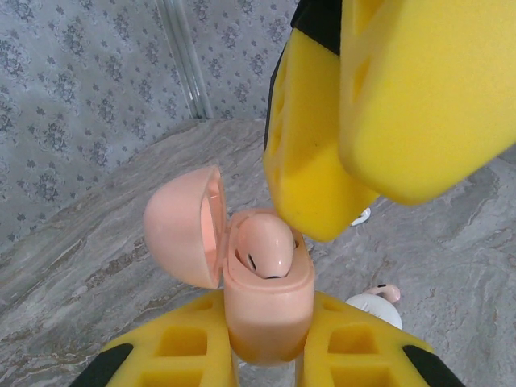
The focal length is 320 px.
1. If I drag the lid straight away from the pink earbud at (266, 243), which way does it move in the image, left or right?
left
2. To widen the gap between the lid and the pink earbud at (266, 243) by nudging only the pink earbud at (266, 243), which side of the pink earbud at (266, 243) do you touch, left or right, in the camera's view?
left
